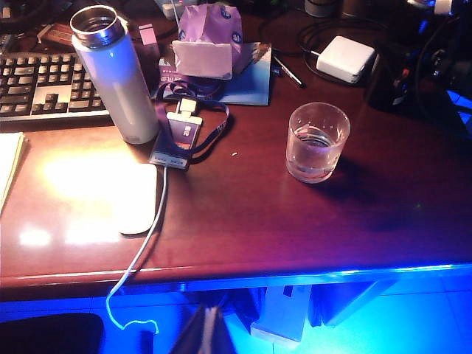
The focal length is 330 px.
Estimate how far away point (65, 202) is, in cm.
49.1
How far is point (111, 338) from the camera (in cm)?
122.7
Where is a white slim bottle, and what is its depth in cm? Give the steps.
Pixel: (113, 80)
Edges: (92, 82), (141, 67)
Span in the image = √((141 − 92)² + (82 − 67)²) = 51 px
Real span ≈ 6.6 cm
Depth = focal length × real span ÷ span in the image = 330 × 6.6 ÷ 51 = 42.7 cm
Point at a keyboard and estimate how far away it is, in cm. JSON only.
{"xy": [44, 85], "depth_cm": 57.9}
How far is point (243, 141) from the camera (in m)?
0.541
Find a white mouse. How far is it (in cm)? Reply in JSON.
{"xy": [137, 198], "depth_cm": 48.3}
